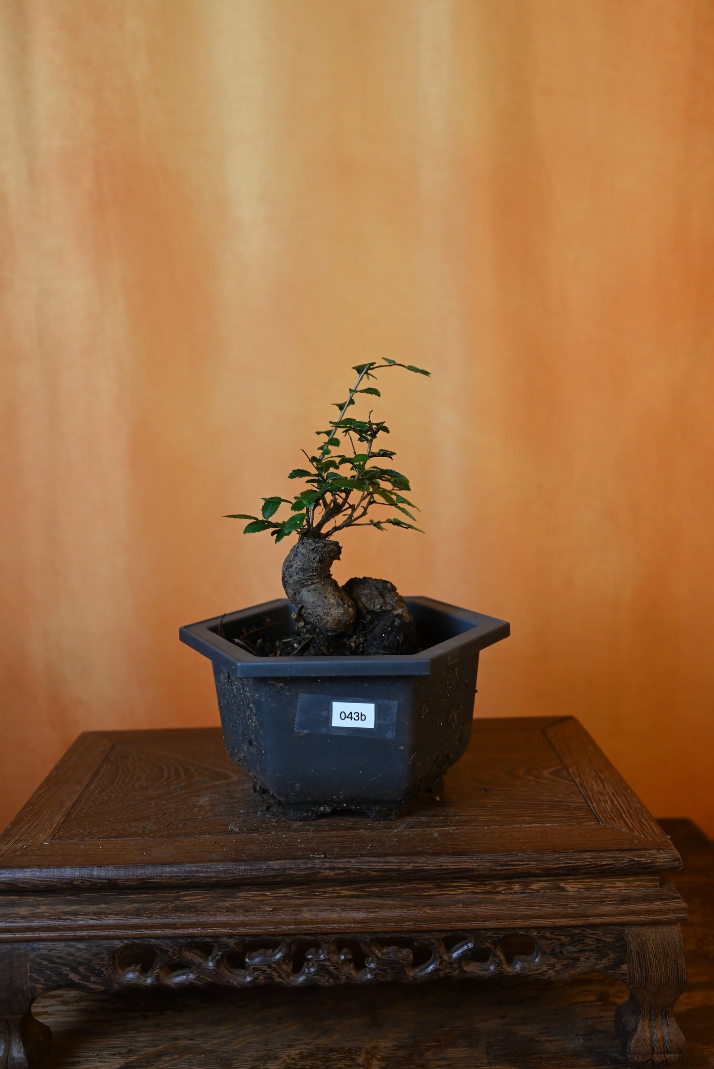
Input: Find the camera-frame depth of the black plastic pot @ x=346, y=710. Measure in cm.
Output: 54.0 centimeters.
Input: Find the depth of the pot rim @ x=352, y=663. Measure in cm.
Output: 52.9 centimeters.
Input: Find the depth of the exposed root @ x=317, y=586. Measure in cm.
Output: 57.1 centimeters.
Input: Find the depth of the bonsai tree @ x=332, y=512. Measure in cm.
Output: 58.4 centimeters.
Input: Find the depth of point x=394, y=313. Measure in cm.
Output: 76.8 centimeters.
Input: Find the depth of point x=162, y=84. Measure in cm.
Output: 74.6 centimeters.
